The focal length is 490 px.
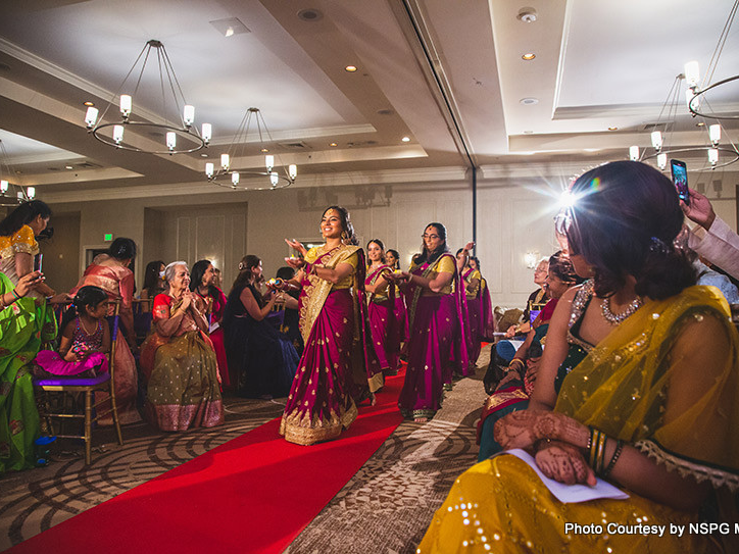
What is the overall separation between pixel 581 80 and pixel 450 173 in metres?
3.81

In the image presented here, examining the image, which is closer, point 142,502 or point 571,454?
point 571,454

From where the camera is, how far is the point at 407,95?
5762mm

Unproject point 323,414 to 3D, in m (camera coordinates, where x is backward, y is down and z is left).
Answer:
(-3.15, 0.88, 0.30)

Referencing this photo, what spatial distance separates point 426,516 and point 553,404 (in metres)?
1.11

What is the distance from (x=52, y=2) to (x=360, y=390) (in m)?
4.39

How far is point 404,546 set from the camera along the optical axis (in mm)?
1836

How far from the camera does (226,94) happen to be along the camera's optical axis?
6.83 meters

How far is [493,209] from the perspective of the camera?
9858mm

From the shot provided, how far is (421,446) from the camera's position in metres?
3.07

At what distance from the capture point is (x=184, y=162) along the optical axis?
954cm

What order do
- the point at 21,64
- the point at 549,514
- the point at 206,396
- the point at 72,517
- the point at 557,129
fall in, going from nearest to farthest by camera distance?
the point at 549,514
the point at 72,517
the point at 206,396
the point at 21,64
the point at 557,129

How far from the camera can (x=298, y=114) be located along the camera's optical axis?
766cm

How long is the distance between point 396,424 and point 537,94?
4891 mm

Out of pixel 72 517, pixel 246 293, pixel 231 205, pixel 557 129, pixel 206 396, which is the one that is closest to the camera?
pixel 72 517

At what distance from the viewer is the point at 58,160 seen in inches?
393

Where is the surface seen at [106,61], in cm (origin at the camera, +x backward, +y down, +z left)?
(-583, -253, 308)

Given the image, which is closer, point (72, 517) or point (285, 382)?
point (72, 517)

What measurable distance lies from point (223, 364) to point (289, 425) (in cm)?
161

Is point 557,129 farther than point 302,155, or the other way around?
point 302,155

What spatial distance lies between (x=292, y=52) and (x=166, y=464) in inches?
171

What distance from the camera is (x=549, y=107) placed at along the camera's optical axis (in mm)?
6872

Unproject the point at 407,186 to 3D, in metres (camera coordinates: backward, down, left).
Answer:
(-10.20, -1.89, -0.80)
